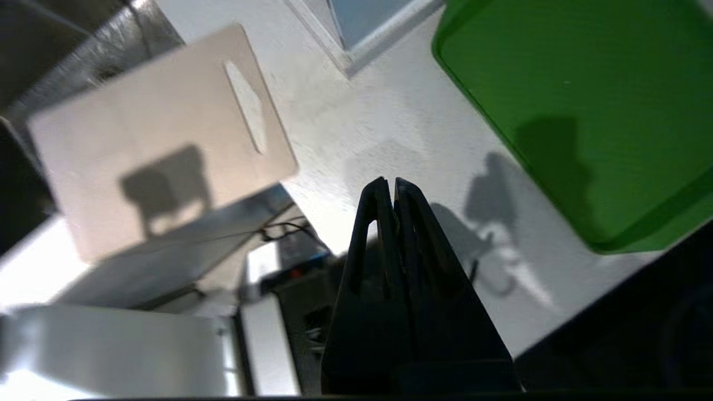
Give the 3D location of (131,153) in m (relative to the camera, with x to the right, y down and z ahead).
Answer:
(-0.365, -0.075, 0.576)

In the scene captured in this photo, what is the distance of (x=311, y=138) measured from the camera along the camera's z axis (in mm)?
538

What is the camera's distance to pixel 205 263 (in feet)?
3.605

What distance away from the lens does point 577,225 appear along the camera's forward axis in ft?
1.589

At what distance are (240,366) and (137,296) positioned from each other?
0.633 metres

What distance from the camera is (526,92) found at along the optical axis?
497 mm

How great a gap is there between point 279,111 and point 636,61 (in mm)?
499

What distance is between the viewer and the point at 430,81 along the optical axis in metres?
0.522

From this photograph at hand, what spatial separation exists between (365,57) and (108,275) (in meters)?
0.615

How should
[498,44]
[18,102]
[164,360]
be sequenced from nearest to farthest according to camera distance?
1. [164,360]
2. [498,44]
3. [18,102]

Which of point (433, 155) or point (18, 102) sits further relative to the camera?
point (18, 102)

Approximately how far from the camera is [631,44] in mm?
473

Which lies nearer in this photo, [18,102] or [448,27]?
[448,27]

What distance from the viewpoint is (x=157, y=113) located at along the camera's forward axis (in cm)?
57.3

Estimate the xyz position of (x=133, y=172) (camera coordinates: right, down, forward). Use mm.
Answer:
(-360, -44, 574)

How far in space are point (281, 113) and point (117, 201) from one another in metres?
0.302

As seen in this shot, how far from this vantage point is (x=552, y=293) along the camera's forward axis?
48.6 centimetres

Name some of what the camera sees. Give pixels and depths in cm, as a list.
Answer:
- bright green flat board (574, 105): 48.5 cm
- cutting board (156, 139): 57.2 cm
